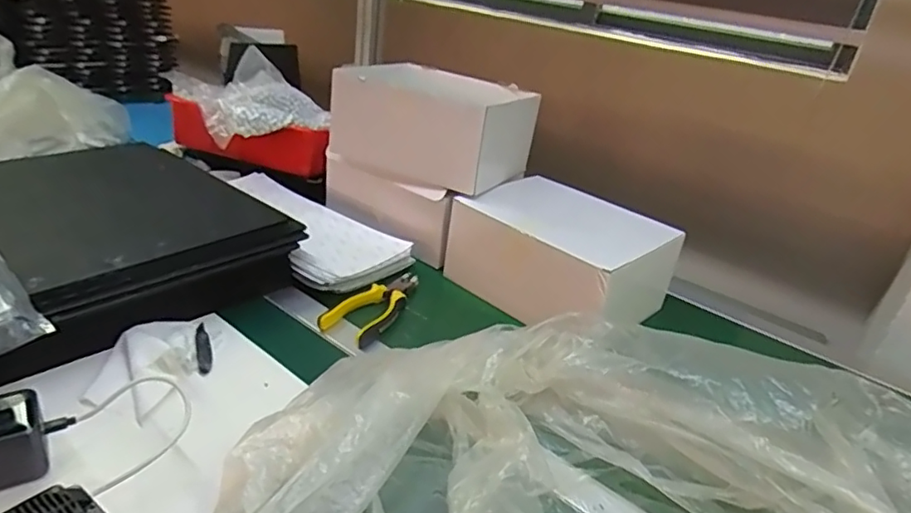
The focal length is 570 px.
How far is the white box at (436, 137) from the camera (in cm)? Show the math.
Edges: (330, 105), (529, 151)
Actual size across the view ≈ 30.1 cm
Size in pixels = √((529 - 330)² + (151 - 105)²) = 204 px
Depth = focal length × actual size / size in pixels = 570 × 30.1 / 204 = 84.1 cm
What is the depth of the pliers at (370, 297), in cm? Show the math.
Edges: (321, 332), (413, 273)
Actual size across the view ≈ 13.4 cm
Size in pixels = √((413 - 321)² + (332 - 273)²) = 109 px
Depth = focal length × actual size / size in pixels = 570 × 13.4 / 109 = 70.1 cm
